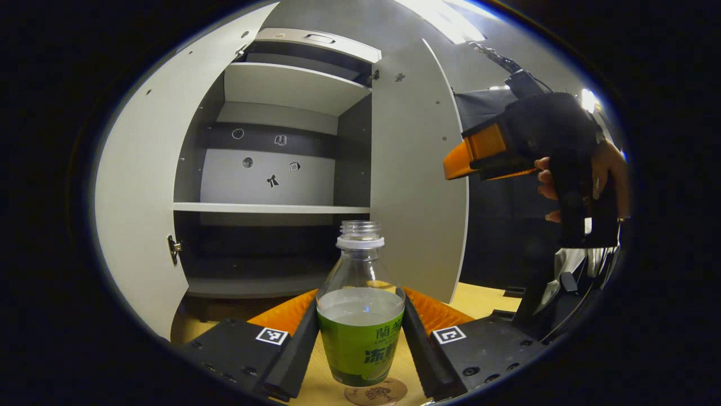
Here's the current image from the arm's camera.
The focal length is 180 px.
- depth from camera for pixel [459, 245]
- ~27 cm.
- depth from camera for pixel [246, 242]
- ~52 cm.
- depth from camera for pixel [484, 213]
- ~89 cm.
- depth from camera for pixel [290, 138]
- ~60 cm.
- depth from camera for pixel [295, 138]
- ~61 cm.
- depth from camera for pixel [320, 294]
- ~11 cm.
